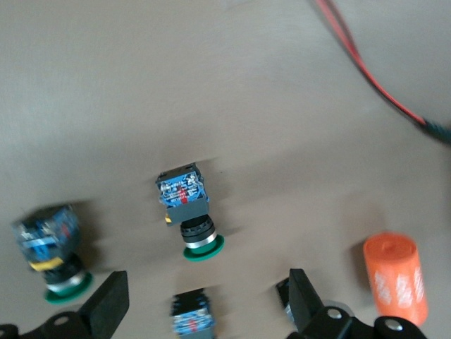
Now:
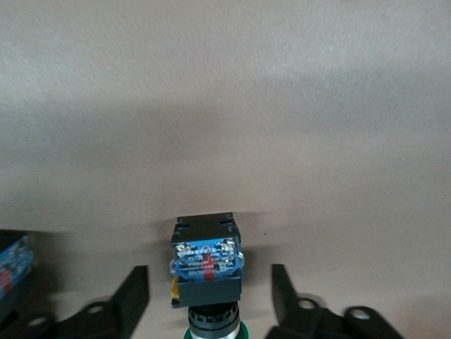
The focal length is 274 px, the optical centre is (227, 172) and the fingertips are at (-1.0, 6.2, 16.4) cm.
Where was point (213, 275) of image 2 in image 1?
[186, 199]
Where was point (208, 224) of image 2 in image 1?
[178, 170]
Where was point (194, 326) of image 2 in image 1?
[185, 237]
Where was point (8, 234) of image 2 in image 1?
[53, 208]
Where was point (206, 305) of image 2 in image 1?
[187, 220]
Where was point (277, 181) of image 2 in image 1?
[226, 139]
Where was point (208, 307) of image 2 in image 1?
[189, 221]
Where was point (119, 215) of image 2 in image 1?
[124, 179]
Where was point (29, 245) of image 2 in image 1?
[72, 210]
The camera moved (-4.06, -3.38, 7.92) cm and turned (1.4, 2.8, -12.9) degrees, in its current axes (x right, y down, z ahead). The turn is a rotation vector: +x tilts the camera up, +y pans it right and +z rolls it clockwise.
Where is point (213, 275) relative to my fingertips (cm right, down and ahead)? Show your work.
In image 1: (186, 199)
Lens distortion: small
With the camera's turn undone = (186, 199) rotated by (-1.4, -2.8, 12.9) degrees = (166, 195)
Parallax in y = 195 - 275 = -80 px
Pixels from centre = 195 - 172 = 23 px
Depth = (focal length * move down - pixels from centre * move ahead) / parallax = (274 * (-3.38) - 23 * 7.92) / (-80) = (-926.12 - 182.16) / (-80) = -1108.28 / (-80) = 13.9 cm
Right of the camera = (x - centre x) * depth / focal length = (213 - 227) * 13.9 / 274 = -0.7 cm
Down from the camera = (y - centre y) * depth / focal length = (275 - 172) * 13.9 / 274 = 5.2 cm
Offset = (right, down, depth) - fingertips = (-0.7, 5.2, 13.9) - (-1.0, 6.2, 16.4) = (0.3, -1.0, -2.5) cm
Would the fingertips close on that exact spot? maybe
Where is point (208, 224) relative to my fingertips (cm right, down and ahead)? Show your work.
In image 1: (178, 170)
Lens distortion: small
With the camera's turn undone = (178, 170) rotated by (-1.4, -2.8, 12.9) degrees = (165, 164)
Parallax in y = 164 - 224 = -60 px
Pixels from centre = 164 - 172 = -8 px
Depth = (focal length * move down - pixels from centre * move ahead) / parallax = (274 * (-3.38) - (-8) * 7.92) / (-60) = (-926.12 - (-63.36)) / (-60) = -862.76 / (-60) = 14.4 cm
Right of the camera = (x - centre x) * depth / focal length = (208 - 227) * 14.4 / 274 = -1.0 cm
Down from the camera = (y - centre y) * depth / focal length = (224 - 172) * 14.4 / 274 = 2.7 cm
Offset = (right, down, depth) - fingertips = (-1.0, 2.7, 14.4) - (-1.0, 6.2, 16.4) = (0.0, -3.5, -2.0) cm
Would the fingertips close on that exact spot? no
